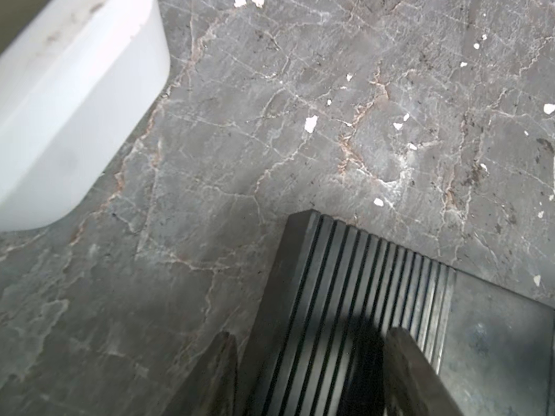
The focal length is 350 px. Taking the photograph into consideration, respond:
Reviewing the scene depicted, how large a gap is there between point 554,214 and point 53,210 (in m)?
0.190

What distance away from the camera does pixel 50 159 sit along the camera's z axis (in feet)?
0.273

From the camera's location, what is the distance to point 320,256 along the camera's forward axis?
0.325 feet

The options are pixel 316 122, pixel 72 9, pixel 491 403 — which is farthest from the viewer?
pixel 316 122

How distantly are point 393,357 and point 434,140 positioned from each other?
0.090 meters

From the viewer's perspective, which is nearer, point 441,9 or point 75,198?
point 75,198

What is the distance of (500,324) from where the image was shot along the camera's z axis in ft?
0.350

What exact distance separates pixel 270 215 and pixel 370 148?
4.7cm

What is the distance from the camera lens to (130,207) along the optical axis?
11.9 centimetres

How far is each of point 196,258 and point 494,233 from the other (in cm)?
11.9

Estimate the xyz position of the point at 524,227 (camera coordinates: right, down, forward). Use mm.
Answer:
(107, 8, 145)

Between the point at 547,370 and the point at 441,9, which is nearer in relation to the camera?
the point at 547,370

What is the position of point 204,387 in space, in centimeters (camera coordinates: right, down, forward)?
(-1.5, 3.5, 8.4)

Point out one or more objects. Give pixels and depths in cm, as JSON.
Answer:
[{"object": "white box", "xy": [29, 104], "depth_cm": 7.4}]

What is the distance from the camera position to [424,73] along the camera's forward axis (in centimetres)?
14.4

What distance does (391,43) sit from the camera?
0.142 metres

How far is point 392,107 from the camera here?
13.9 cm

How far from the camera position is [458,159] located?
0.142 meters
